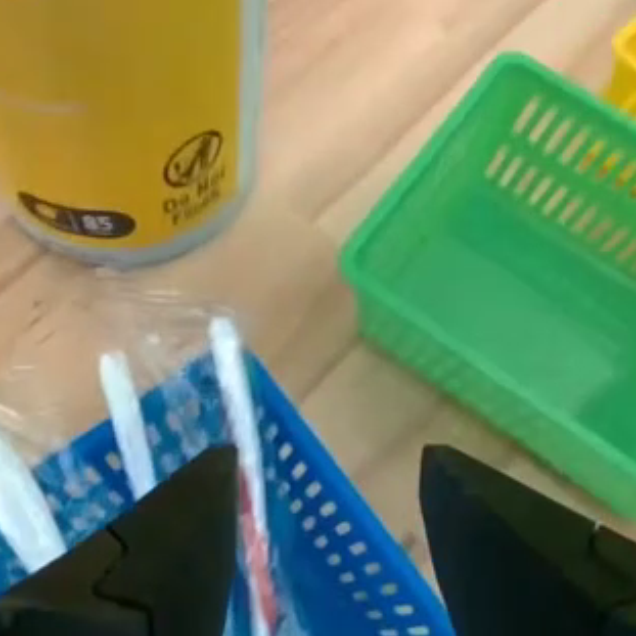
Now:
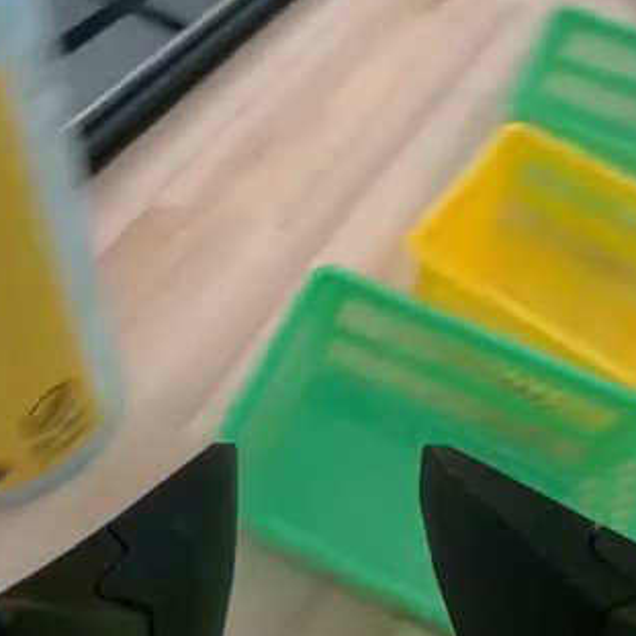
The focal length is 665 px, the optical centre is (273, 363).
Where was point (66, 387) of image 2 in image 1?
[211, 138]
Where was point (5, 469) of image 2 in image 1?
[131, 223]
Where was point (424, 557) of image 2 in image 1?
[553, 396]
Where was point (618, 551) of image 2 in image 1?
on the gripper
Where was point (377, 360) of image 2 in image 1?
[542, 178]
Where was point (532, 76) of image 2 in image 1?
out of view
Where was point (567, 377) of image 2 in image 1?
out of view
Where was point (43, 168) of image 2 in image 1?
out of view
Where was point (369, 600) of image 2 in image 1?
[486, 428]
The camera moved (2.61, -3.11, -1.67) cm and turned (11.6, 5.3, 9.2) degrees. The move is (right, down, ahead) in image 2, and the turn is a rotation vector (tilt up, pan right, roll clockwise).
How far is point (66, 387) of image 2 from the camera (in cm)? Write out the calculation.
Match in image 1: (211, 138)
Lens distortion: small
With the camera's turn undone = (211, 138) rotated by (-11.6, -5.3, -9.2) degrees = (129, 295)
Shift in y = 295 - 387 = -92 px
Pixels from centre = 295 - 363 = -68 px
Depth = (focal length * move down - pixels from centre * move ahead) / shift = (665 * (-3.11) - (-68) * (-1.67)) / (-92) = (-2068.15 - 113.56) / (-92) = -2181.71 / (-92) = 23.7 cm
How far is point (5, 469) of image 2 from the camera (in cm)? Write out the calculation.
Match in image 1: (131, 223)
Lens distortion: small
With the camera's turn undone = (131, 223) rotated by (-11.6, -5.3, -9.2) degrees = (58, 387)
Shift in y = 387 - 469 = -82 px
Pixels from centre = 387 - 363 = 24 px
Depth = (focal length * move down - pixels from centre * move ahead) / shift = (665 * (-3.11) - 24 * (-1.67)) / (-82) = (-2068.15 - (-40.08)) / (-82) = -2028.07 / (-82) = 24.7 cm
